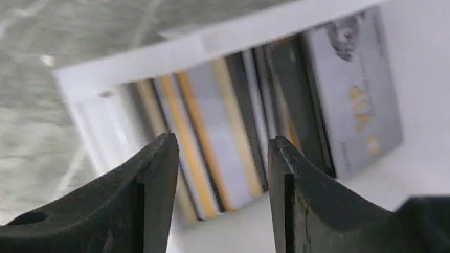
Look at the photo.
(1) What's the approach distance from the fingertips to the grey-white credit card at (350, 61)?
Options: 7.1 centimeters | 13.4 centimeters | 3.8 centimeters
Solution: 7.1 centimeters
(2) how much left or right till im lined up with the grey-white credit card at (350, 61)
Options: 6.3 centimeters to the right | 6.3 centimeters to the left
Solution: 6.3 centimeters to the right
